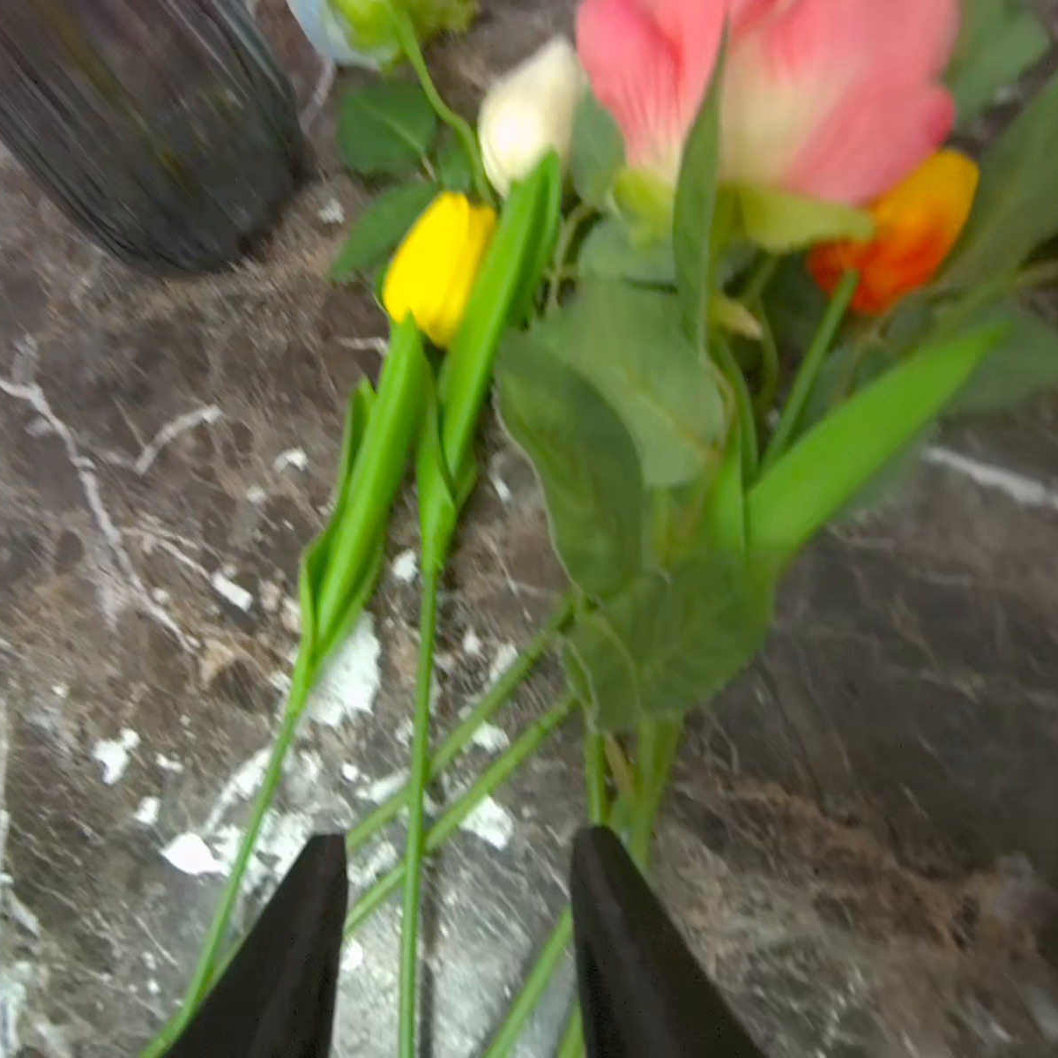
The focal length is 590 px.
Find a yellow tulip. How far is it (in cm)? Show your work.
Pixel: (438, 258)
Opposite edges: (414, 318), (468, 199)
Span in pixels = sqrt((468 - 414)**2 + (318 - 199)**2) = 131 px
Real span ~ 4.2 cm
Depth = focal length * real span / span in pixels = 590 * 4.2 / 131 = 18.9 cm
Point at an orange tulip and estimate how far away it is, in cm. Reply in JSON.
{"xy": [920, 214], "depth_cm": 15.7}
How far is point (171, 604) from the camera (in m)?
0.228
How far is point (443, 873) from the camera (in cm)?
18.2
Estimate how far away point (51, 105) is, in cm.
19.2
